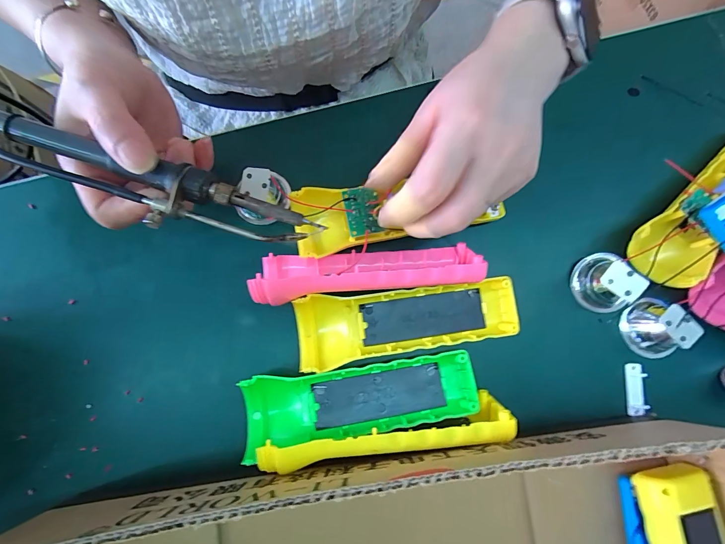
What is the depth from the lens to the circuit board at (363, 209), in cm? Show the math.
Edge pixels: (355, 187), (363, 236)
Actual span across the view ~ 3.5 cm
Apparent span = sqrt((363 - 355)**2 + (236 - 187)**2) = 50 px
Focal length ~ 330 px
Depth = focal length * actual span / apparent span = 330 * 3.5 / 50 = 23.1 cm
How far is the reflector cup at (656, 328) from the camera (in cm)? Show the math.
Edge pixels: (618, 330), (704, 330)
Actual span across the view ~ 6.2 cm
Apparent span = 704 - 618 = 86 px
Depth = focal length * actual span / apparent span = 330 * 6.2 / 86 = 23.8 cm
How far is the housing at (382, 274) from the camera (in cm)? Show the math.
Edge pixels: (246, 282), (488, 267)
Actual span across the view ~ 16.9 cm
Apparent span = sqrt((488 - 246)**2 + (282 - 267)**2) = 242 px
Depth = focal length * actual span / apparent span = 330 * 16.9 / 242 = 23.0 cm
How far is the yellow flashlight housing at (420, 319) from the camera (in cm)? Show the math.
Edge pixels: (298, 336), (518, 310)
Actual span across the view ~ 15.6 cm
Apparent span = sqrt((518 - 298)**2 + (336 - 310)**2) = 222 px
Depth = focal length * actual span / apparent span = 330 * 15.6 / 222 = 23.2 cm
